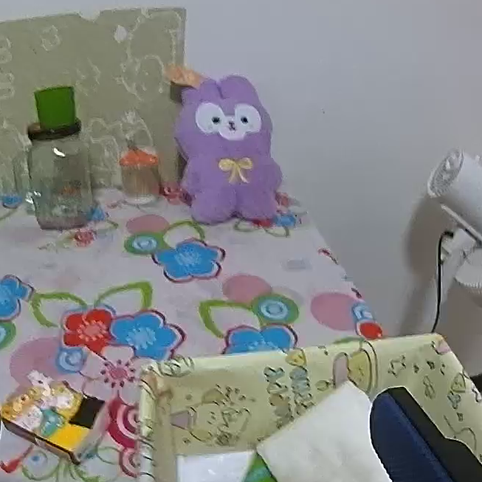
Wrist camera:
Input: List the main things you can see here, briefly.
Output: plush toy, two jars, small patterned box, fabric-lined bin, flowery tablecloth, white device
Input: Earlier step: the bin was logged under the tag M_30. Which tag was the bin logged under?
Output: M_30
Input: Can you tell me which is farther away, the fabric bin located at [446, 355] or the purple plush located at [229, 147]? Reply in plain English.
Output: Out of the fabric bin located at [446, 355] and the purple plush located at [229, 147], the one further from the camera is the purple plush.
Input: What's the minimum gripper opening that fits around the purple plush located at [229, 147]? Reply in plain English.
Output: Width-wise, the purple plush located at [229, 147] comes in at 4.8 inches.
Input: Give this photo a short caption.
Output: Soft toy and jars on a floral tablecloth
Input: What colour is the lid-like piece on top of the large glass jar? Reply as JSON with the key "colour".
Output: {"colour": "green"}
